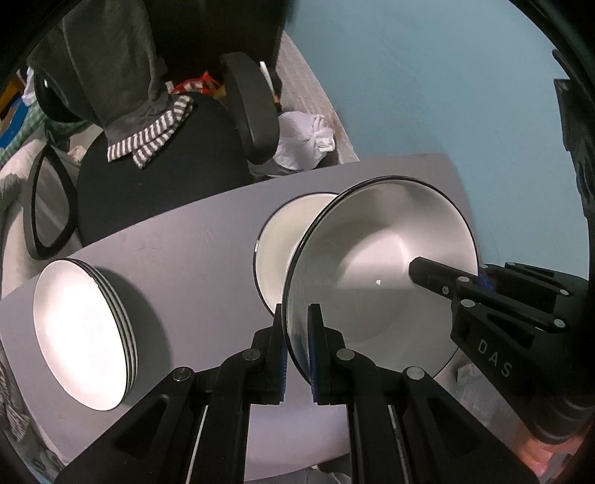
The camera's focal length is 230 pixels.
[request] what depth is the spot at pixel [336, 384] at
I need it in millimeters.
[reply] 67
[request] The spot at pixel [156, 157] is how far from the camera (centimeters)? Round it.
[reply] 42
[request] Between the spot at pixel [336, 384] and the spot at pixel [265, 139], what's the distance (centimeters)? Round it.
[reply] 33
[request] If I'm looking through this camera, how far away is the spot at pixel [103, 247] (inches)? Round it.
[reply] 8
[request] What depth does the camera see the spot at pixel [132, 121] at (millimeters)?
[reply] 388
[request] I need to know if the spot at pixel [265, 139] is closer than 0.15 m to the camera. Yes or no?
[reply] No.
